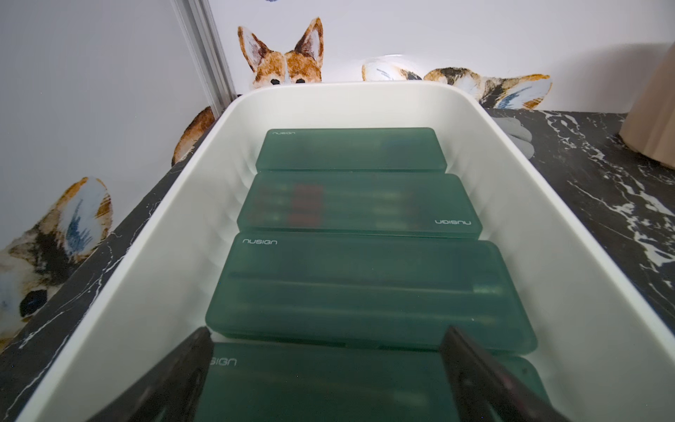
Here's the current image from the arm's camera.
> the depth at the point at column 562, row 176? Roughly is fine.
around 0.26 m
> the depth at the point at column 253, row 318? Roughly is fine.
around 0.15 m
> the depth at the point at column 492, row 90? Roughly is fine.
around 0.38 m
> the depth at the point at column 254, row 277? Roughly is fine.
around 0.16 m
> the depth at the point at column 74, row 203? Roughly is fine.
around 0.25 m
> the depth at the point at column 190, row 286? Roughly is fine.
around 0.17 m
